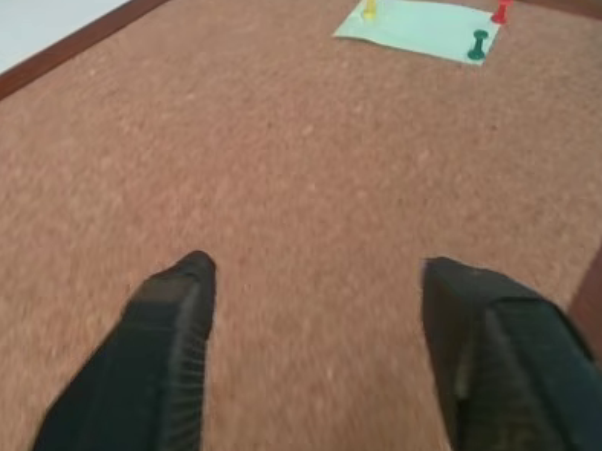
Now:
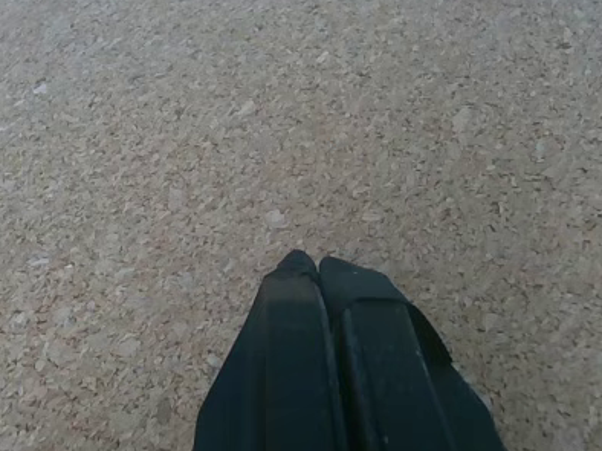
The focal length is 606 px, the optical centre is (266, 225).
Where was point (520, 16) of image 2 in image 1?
[477, 106]
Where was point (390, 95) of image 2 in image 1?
[389, 138]
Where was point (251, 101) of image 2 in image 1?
[311, 126]
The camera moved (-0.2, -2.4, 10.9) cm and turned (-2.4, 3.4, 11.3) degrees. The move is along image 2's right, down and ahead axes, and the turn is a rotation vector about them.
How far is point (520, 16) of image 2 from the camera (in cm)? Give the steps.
Match in image 1: (477, 106)
Lens distortion: small
With the camera's turn undone = (477, 106) rotated by (2.4, -3.4, -11.3) degrees = (410, 46)
Shift in x = 410 - 520 = -110 px
Pixels from centre = 410 - 266 = 144 px
Depth = (focal length * move right - pixels from centre * move ahead) / shift = (606 * (-0.2) - 144 * 10.9) / (-110) = (-121.2 - 1569.6) / (-110) = -1690.8 / (-110) = 15.4 cm
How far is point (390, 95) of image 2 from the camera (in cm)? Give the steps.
Match in image 1: (389, 138)
Lens distortion: small
With the camera's turn undone = (389, 138) rotated by (2.4, -3.4, -11.3) degrees = (331, 94)
Shift in x = 331 - 390 = -59 px
Pixels from centre = 331 - 266 = 65 px
Depth = (focal length * move right - pixels from centre * move ahead) / shift = (606 * (-0.2) - 65 * 10.9) / (-59) = (-121.2 - 708.5) / (-59) = -829.7 / (-59) = 14.1 cm
